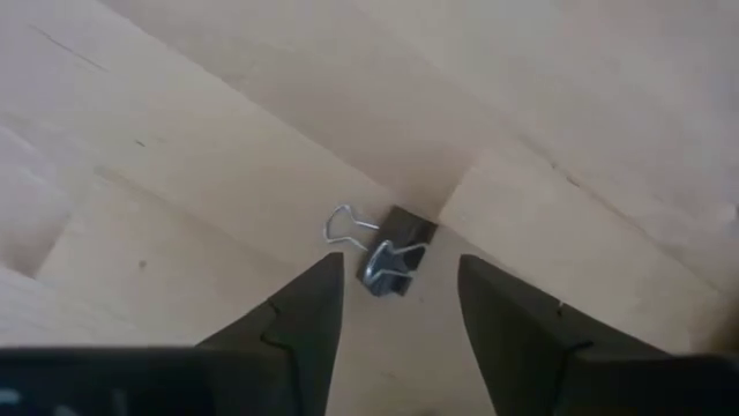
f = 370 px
How far is the black clip in front of your fingers, counting only the gripper's forward direction?
A) 2.4 cm B) 3.6 cm
B
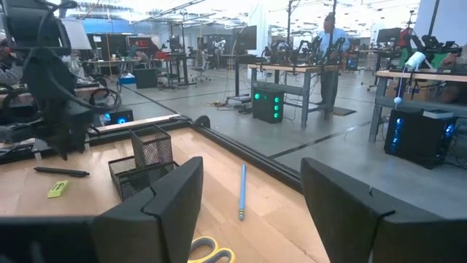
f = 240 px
How far is the blue pencil in front of your fingers, counting only the gripper's forward direction?
A) 79.8 cm B) 8.0 cm C) 37.0 cm D) 17.2 cm
C
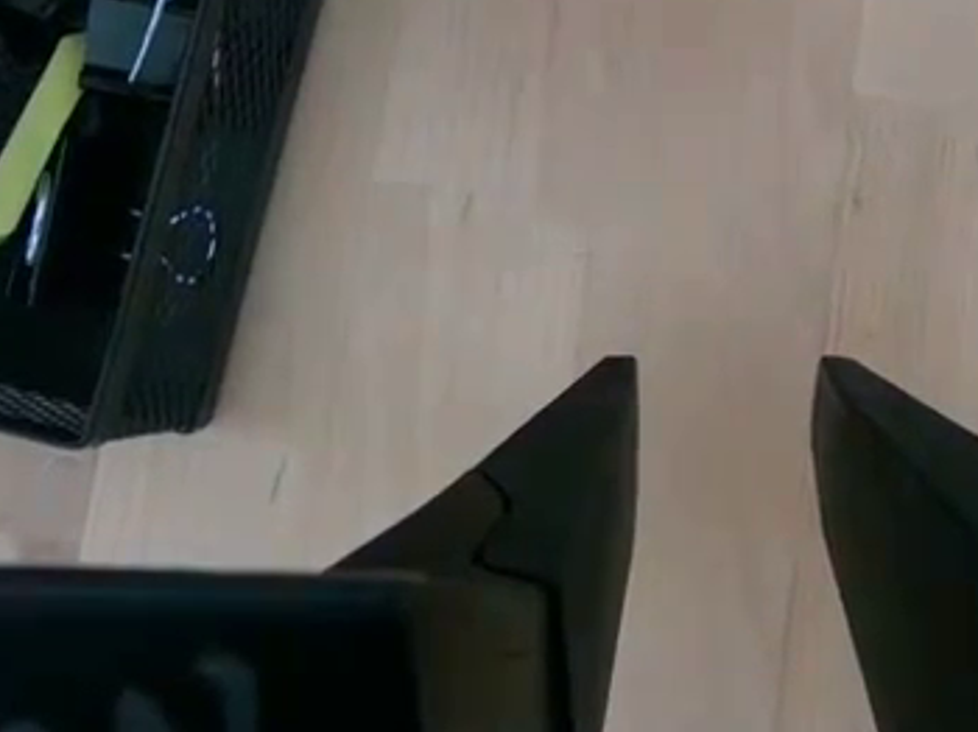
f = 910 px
How far is the organizer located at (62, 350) in front of your fingers, counting only the gripper's forward direction?
A) 6.7 cm B) 12.9 cm
A
